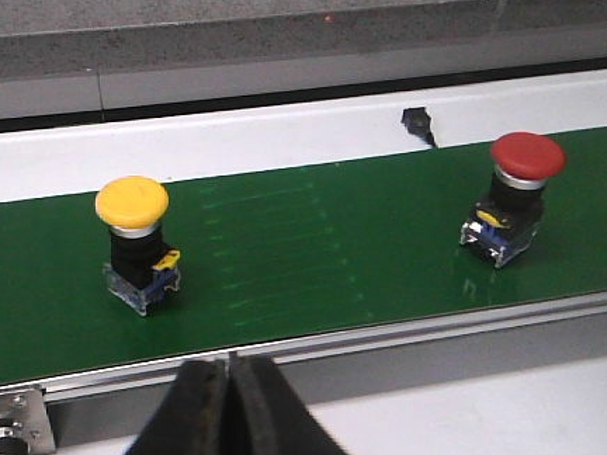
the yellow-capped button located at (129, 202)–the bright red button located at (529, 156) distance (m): 0.22
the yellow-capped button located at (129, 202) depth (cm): 35
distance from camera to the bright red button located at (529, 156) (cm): 38
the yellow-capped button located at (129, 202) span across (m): 0.04
